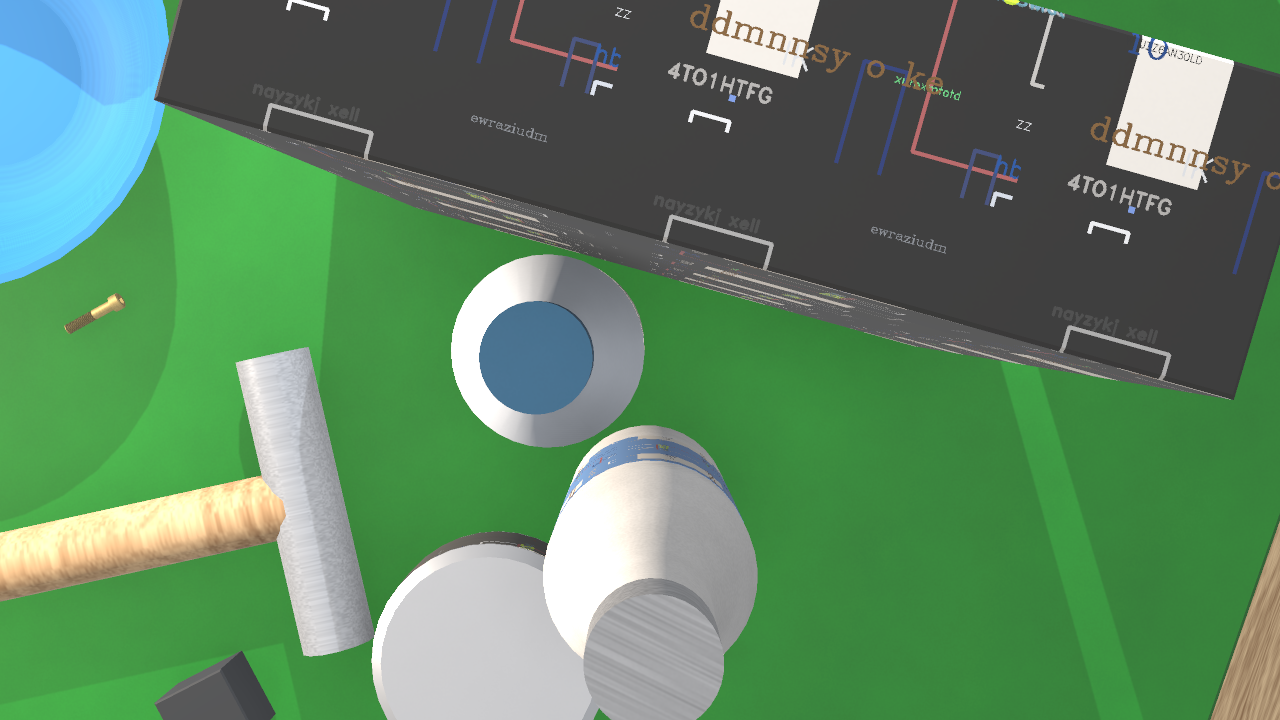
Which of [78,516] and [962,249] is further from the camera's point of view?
[78,516]

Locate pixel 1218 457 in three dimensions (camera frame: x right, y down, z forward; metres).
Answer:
(0.219, 0.037, 0.525)

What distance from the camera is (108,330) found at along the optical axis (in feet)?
1.715

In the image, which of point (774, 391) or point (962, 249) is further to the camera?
point (774, 391)

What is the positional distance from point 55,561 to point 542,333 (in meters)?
0.243

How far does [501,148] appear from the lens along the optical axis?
23.9 centimetres

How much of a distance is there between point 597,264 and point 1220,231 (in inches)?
12.01

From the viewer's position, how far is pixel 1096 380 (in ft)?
1.717

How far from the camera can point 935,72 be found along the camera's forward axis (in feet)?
0.783

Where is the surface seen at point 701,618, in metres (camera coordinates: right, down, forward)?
(0.013, 0.055, 0.294)

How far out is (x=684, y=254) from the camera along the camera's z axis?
0.270 meters

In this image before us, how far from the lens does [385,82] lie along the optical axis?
0.239m

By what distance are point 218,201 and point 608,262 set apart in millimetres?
148

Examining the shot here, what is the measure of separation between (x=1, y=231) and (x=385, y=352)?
0.473ft

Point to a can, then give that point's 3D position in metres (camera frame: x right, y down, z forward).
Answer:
[477,638], at (-0.058, 0.099, 0.492)

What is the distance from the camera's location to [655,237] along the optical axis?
240mm

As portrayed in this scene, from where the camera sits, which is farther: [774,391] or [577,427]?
[774,391]

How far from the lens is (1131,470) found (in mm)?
525
